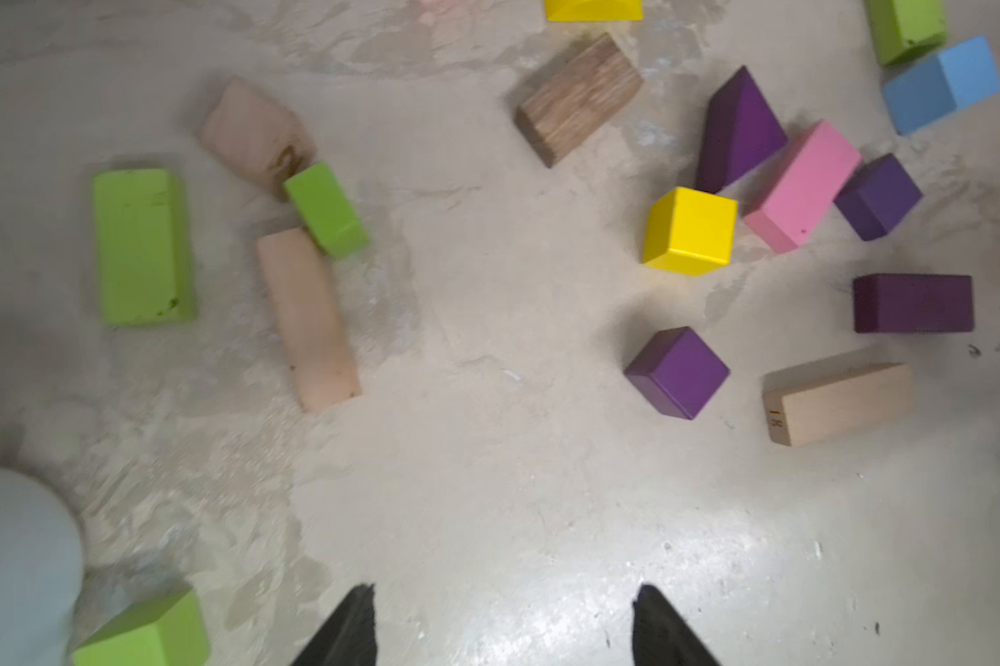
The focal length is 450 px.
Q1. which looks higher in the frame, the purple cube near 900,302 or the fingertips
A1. the purple cube near 900,302

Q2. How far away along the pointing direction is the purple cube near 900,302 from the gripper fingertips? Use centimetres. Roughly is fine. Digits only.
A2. 16

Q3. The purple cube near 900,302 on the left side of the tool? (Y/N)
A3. N

